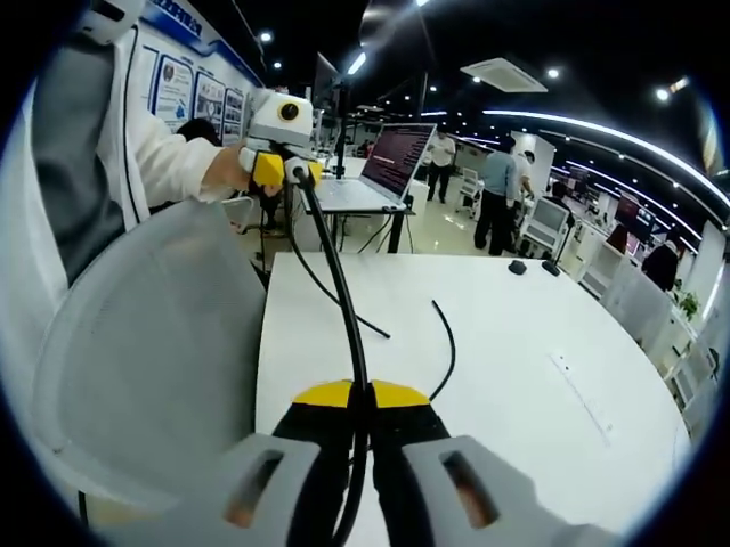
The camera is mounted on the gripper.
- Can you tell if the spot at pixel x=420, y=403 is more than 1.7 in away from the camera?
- yep
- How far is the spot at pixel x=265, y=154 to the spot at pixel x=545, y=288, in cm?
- 88.2 cm
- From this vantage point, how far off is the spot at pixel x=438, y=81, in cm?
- 317.8 cm
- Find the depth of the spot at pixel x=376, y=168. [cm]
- 75.2 cm
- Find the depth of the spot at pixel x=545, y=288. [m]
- 0.666 m
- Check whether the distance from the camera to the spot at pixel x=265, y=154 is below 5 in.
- nope
